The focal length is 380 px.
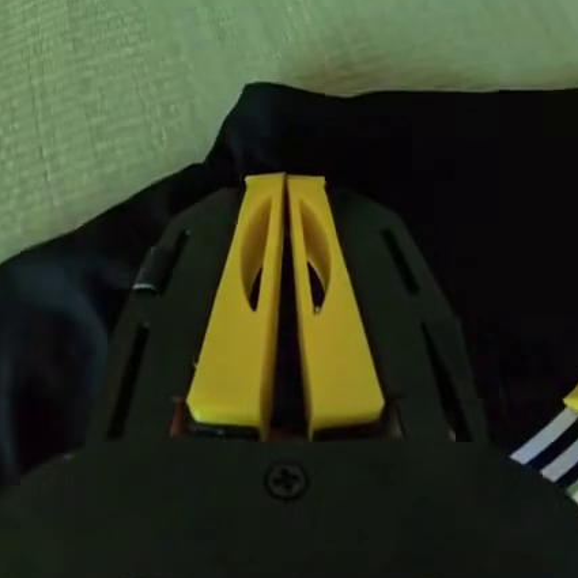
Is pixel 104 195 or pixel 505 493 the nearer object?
pixel 505 493

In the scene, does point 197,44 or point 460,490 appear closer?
point 460,490

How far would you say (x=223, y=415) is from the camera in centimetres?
6.9

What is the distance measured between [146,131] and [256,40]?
8.3 cm

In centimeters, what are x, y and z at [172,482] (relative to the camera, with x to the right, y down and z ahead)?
(-1.7, 3.0, 5.5)

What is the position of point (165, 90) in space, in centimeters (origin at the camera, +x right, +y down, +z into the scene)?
(-6.8, -10.4, 18.1)

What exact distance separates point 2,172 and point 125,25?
4.34 inches

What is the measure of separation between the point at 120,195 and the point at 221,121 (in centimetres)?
6.6

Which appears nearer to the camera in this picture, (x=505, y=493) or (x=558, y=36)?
(x=505, y=493)

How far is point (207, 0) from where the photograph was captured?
17.9cm

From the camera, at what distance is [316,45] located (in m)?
0.193

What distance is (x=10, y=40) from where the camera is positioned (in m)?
0.159

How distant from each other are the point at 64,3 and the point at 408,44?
222 mm

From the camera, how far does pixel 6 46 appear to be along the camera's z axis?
159mm

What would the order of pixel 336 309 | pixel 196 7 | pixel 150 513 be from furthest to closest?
1. pixel 196 7
2. pixel 336 309
3. pixel 150 513

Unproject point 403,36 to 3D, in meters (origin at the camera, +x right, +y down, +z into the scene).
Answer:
(0.076, -0.158, 0.203)

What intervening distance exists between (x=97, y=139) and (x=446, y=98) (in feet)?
0.685

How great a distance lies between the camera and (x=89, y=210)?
180 mm

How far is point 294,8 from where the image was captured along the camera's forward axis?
188 mm

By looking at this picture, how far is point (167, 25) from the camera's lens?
0.580ft

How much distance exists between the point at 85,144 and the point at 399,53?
0.196 meters

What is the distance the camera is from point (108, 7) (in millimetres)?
169

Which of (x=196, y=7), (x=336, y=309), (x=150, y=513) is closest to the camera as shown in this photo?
(x=150, y=513)
